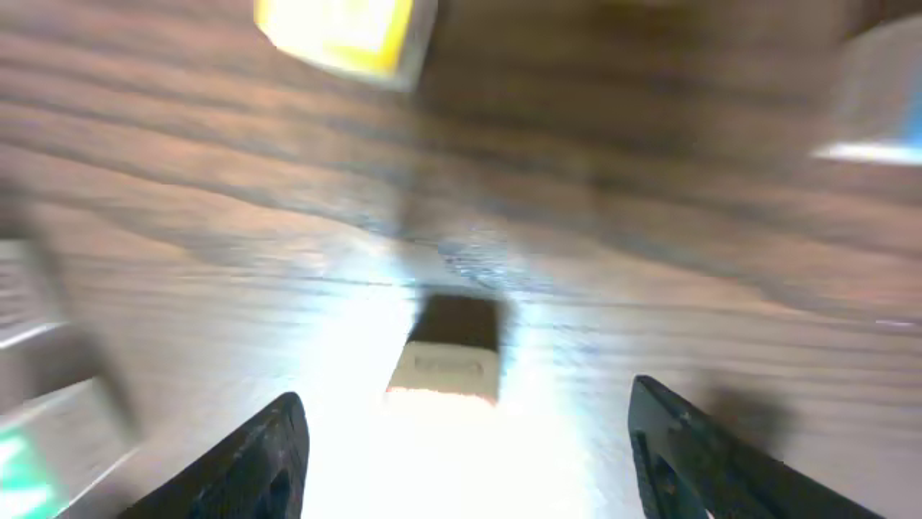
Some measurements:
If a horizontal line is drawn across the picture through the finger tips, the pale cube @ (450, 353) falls above it.
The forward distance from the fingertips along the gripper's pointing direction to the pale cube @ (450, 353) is 0.044 m.
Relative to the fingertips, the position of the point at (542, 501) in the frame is lower.
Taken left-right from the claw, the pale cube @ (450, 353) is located 0.002 m left.
